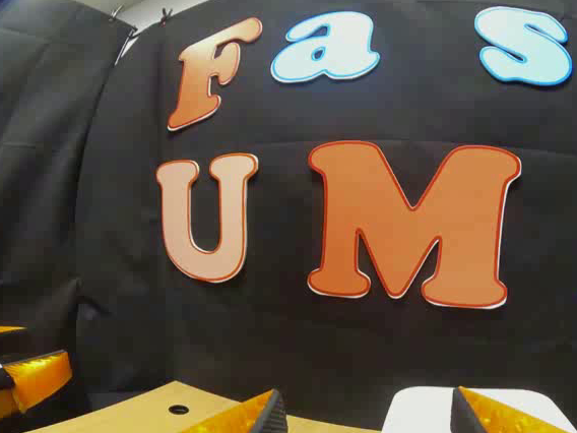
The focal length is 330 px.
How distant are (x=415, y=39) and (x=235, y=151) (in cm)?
43.4

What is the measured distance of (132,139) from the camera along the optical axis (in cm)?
74.4

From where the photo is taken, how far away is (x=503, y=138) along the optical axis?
427 millimetres

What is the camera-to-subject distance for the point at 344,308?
55.9 cm

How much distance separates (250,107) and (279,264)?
37.1cm

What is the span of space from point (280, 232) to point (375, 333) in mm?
276

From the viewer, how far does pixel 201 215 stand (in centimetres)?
70.6

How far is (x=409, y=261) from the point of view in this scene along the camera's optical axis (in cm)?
50.0

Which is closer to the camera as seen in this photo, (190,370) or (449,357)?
(449,357)

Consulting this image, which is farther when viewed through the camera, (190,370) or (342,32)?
(190,370)

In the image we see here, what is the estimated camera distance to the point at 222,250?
67.9cm

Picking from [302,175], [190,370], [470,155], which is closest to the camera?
[470,155]

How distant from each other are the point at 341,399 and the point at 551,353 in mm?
439

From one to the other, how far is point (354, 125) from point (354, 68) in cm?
13.5

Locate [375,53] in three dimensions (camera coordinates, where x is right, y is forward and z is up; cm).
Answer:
(14.0, 52.6, 35.4)

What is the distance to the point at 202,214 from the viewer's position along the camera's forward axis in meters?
0.704

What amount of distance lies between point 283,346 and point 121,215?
20.32 inches

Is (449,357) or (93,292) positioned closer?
(449,357)

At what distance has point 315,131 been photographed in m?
0.579

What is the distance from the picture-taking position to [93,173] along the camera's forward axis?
0.670m

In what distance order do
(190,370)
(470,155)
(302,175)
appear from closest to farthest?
(470,155), (302,175), (190,370)

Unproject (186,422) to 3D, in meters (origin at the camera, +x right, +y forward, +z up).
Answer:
(-0.283, 0.609, -0.534)

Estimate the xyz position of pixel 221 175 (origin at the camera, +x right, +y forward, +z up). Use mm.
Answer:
(-142, 673, 99)
